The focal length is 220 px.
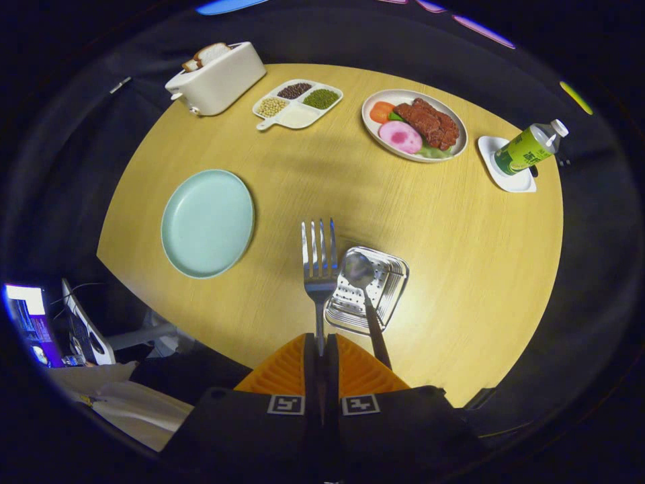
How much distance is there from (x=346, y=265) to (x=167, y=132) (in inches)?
23.85

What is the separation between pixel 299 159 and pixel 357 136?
0.372 feet

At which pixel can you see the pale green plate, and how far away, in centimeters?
[206,223], 35.4 centimeters

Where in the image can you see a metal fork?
[319, 259]

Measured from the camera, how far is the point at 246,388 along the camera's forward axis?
0.069m

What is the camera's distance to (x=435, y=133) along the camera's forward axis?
290 mm

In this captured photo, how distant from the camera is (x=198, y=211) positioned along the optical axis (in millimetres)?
357

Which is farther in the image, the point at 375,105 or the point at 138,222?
the point at 138,222

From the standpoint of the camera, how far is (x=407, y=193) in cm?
32.4

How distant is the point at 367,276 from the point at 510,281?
0.905ft

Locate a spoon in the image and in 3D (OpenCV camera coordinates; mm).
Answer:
(361, 275), at (52, 51, 284)

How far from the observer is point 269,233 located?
344 mm

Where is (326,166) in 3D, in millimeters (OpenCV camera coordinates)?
(7, -144, 345)

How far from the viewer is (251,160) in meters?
0.365

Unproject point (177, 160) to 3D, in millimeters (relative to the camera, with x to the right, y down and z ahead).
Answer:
(-331, -217, 391)

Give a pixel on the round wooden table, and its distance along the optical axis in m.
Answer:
(466,269), 0.296 m

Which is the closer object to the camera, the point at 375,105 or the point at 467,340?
the point at 467,340

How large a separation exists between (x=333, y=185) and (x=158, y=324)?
1.551m

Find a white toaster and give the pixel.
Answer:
(218, 79)

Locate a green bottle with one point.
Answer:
(528, 148)

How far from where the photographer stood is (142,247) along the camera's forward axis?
37.8 cm

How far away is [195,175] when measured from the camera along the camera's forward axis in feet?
1.111

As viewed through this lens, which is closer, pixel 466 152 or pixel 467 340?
pixel 467 340
